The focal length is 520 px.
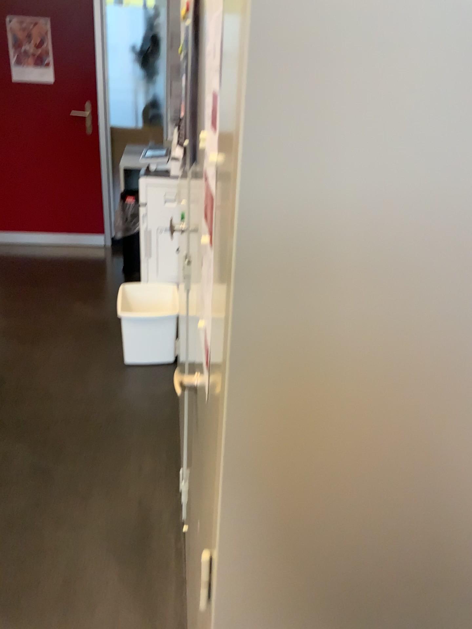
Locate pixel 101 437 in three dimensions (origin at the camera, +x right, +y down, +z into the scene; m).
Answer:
(-0.57, 0.55, 2.21)

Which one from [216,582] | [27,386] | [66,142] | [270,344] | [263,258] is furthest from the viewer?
[66,142]

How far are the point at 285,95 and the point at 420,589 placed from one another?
23.0 inches

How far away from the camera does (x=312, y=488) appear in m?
0.51

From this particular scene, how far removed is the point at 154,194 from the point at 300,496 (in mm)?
2952

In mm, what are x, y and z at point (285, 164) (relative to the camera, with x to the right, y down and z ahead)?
(36, -102, 373)

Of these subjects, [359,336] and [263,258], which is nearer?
[263,258]

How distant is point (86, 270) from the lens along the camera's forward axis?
12.6ft

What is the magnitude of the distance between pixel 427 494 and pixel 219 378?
240 mm

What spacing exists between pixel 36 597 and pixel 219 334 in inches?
57.1

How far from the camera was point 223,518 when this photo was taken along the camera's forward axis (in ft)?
1.64

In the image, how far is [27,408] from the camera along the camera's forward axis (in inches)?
93.0

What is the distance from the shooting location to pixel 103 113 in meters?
4.09

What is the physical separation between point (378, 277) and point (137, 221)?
11.7ft

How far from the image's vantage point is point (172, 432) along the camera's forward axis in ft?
7.37

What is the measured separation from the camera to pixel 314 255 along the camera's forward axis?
0.41 metres

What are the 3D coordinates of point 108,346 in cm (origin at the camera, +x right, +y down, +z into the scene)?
(-70, 21, 289)

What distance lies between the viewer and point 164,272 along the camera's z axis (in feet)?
10.2

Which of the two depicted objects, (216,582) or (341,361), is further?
(216,582)

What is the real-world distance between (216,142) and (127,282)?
3174 millimetres

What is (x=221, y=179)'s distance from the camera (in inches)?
20.4

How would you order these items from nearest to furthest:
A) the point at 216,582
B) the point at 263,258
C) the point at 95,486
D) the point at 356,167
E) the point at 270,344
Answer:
the point at 356,167
the point at 263,258
the point at 270,344
the point at 216,582
the point at 95,486
